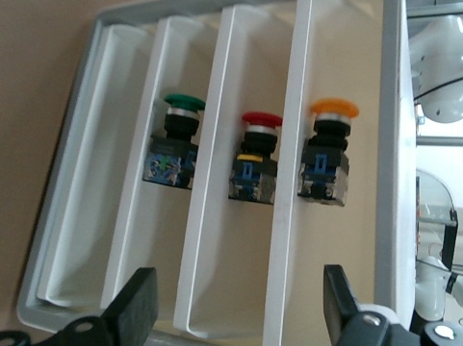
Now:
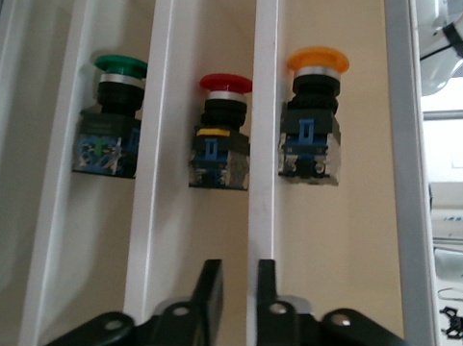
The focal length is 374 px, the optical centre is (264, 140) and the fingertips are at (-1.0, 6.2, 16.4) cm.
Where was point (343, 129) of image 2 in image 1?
[351, 162]
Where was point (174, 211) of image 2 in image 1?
[218, 216]
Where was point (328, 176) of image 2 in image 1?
[335, 199]
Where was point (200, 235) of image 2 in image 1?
[236, 237]
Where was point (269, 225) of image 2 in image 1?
[286, 233]
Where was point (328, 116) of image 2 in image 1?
[338, 153]
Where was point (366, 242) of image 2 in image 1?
[364, 253]
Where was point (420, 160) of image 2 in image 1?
[396, 193]
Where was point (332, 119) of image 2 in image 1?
[341, 155]
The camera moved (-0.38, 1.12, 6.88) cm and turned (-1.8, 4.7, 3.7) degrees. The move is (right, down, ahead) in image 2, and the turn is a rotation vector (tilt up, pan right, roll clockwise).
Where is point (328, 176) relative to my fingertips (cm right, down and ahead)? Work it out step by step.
Same point in image 1: (335, 199)
Lens distortion: small
Without the rotation = (335, 199) rotated by (1.8, -4.7, -3.7) degrees = (307, 183)
Shift in x = 307 - 328 = -21 px
Pixels from centre = 307 - 264 = 43 px
Depth = (focal length * move right - pixels from centre * move ahead) / shift = (374 * (-0.38) - 43 * 6.88) / (-21) = (-142.12 - 295.84) / (-21) = -437.96 / (-21) = 20.9 cm
Right of the camera = (x - centre x) * depth / focal length = (328 - 264) * 20.9 / 374 = 3.6 cm
Down from the camera = (y - centre y) * depth / focal length = (176 - 140) * 20.9 / 374 = 2.0 cm
From the fingertips = (right, down, depth) - fingertips = (3.6, 2.0, 20.9) - (-1.0, 6.2, 16.4) = (4.6, -4.2, 4.5) cm
Between the fingers? no
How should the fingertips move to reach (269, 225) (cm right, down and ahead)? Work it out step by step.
Same point in image 1: (286, 233)
Lens distortion: small
Without the rotation = (286, 233) rotated by (1.8, -4.7, -3.7) degrees = (261, 220)
Shift in x = 261 - 269 = -8 px, too small to triangulate
Depth by eye ~ 17.0 cm
Right of the camera = (x - centre x) * depth / focal length = (269 - 264) * 17.0 / 374 = 0.2 cm
Down from the camera = (y - centre y) * depth / focal length = (225 - 140) * 17.0 / 374 = 3.9 cm
From the fingertips = (right, down, depth) - fingertips = (0.2, 3.9, 17.0) - (-1.0, 6.2, 16.4) = (1.2, -2.3, 0.6) cm
Between the fingers? no
